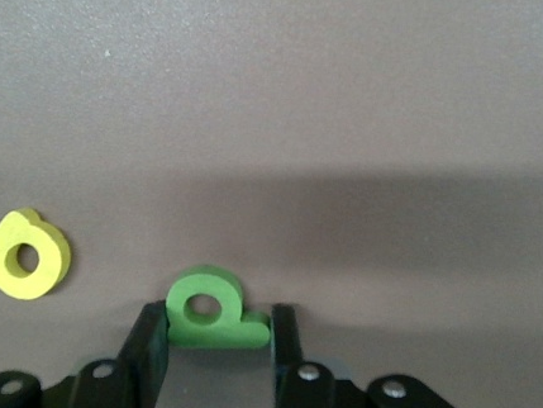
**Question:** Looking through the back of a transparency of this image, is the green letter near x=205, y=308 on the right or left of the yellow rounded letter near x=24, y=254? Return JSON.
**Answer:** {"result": "left"}

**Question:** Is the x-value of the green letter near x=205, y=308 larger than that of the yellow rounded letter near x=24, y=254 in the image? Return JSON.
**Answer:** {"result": "yes"}

